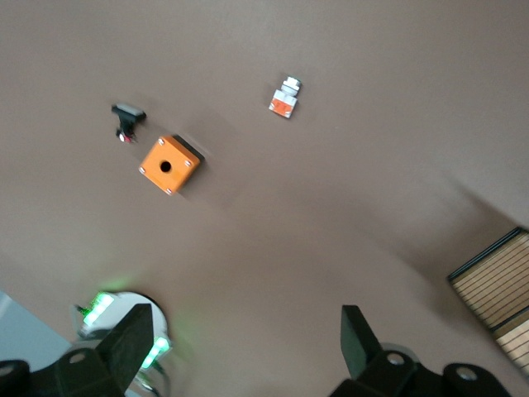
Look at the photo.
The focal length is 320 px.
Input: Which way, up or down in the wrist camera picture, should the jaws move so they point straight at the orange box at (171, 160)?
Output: up
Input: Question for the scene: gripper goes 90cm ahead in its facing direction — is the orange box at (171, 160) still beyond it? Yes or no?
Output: no
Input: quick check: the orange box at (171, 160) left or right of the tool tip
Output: left
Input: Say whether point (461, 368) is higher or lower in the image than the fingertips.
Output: lower
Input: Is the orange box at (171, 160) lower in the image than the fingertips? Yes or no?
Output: no
